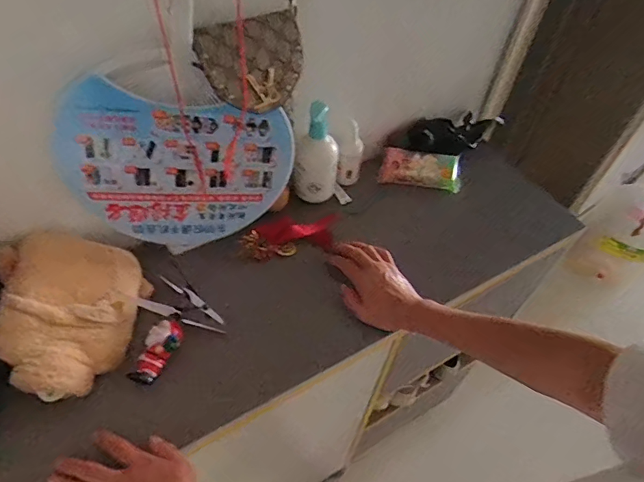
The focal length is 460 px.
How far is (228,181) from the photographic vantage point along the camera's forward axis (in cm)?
60.8

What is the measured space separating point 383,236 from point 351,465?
0.75 m

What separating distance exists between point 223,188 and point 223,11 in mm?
216

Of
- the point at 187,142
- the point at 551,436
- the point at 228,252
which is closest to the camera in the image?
the point at 187,142

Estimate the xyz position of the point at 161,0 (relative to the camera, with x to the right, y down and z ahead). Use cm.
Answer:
(-15.3, -22.9, 44.7)

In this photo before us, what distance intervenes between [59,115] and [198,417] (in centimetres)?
51.6

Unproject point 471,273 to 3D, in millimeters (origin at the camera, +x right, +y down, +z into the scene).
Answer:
(298, 64, 927)

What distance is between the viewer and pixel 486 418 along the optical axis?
1152 mm

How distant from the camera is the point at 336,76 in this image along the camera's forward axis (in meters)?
1.46

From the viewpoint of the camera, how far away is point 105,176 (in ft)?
1.84

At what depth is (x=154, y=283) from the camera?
64.4 centimetres

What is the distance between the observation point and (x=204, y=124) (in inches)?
21.57

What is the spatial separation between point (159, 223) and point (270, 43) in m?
0.28

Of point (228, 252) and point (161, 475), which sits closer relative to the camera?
point (161, 475)

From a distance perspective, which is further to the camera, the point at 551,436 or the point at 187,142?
the point at 551,436

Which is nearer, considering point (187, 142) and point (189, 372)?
point (187, 142)

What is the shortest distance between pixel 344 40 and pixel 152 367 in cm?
110.8

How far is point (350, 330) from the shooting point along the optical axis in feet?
2.46

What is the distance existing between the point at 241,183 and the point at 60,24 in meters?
0.26

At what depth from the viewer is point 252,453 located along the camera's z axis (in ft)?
4.27

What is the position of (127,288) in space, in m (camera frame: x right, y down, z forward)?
(-0.252, 0.062, 0.602)

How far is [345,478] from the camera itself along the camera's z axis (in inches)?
52.34

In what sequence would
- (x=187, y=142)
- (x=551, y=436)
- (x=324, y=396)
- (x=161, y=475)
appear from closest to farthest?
(x=161, y=475) < (x=187, y=142) < (x=551, y=436) < (x=324, y=396)
